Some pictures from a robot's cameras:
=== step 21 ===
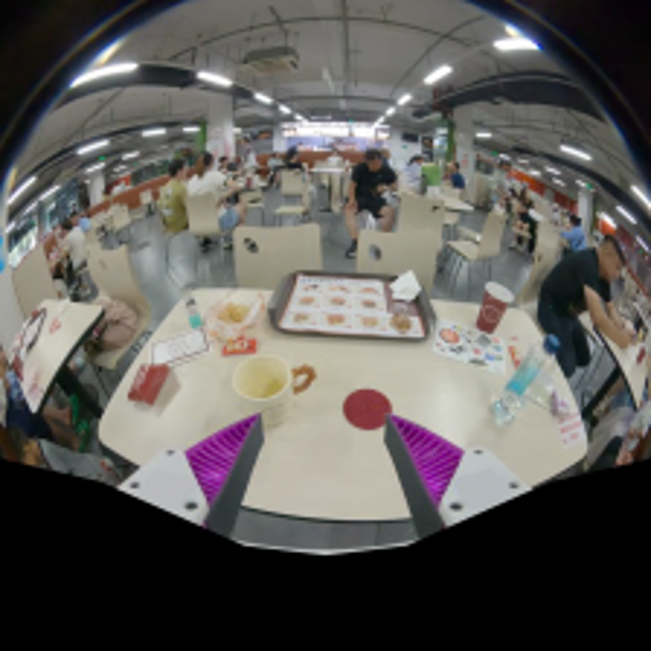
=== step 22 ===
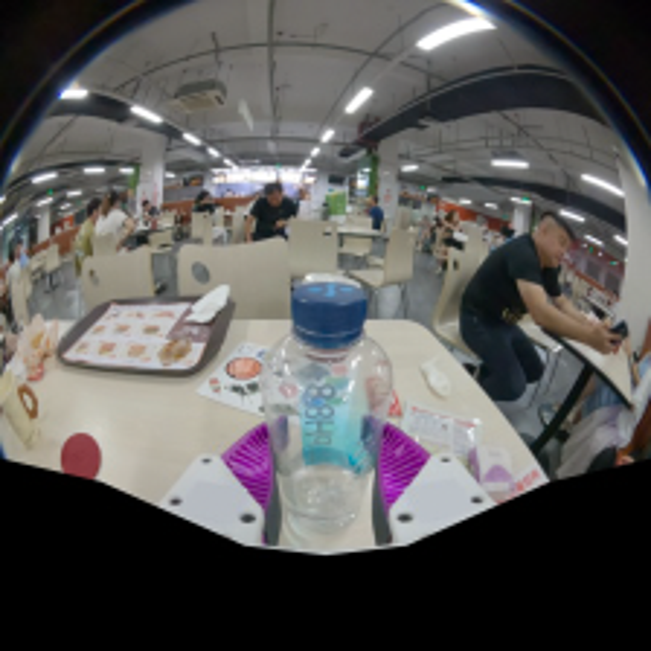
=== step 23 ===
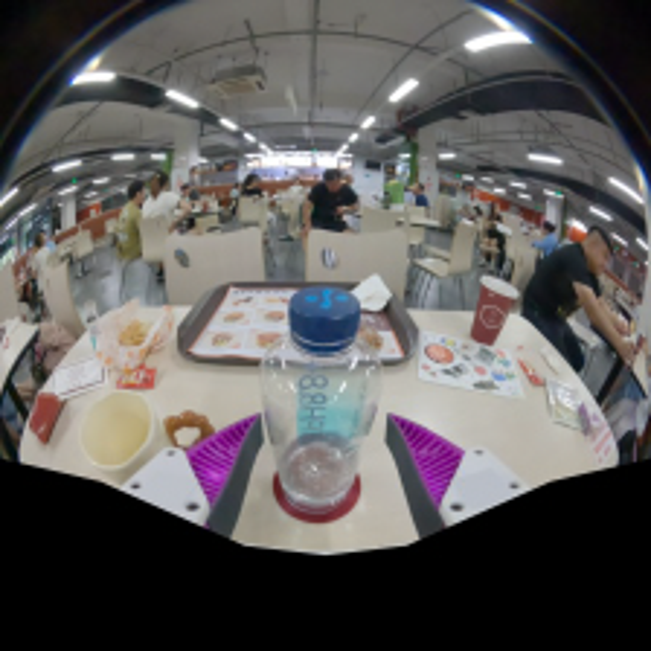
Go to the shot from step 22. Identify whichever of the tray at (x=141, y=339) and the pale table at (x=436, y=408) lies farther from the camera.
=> the tray
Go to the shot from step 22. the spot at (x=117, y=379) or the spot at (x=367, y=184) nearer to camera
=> the spot at (x=117, y=379)
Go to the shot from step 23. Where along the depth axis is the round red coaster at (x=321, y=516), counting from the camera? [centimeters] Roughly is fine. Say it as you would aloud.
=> nineteen centimetres
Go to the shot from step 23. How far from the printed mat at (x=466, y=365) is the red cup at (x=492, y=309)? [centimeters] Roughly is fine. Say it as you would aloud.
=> twelve centimetres
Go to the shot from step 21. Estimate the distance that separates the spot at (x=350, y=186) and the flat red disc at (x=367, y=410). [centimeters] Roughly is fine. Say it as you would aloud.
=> two hundred fifty-nine centimetres
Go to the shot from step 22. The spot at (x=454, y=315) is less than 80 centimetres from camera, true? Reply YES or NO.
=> NO
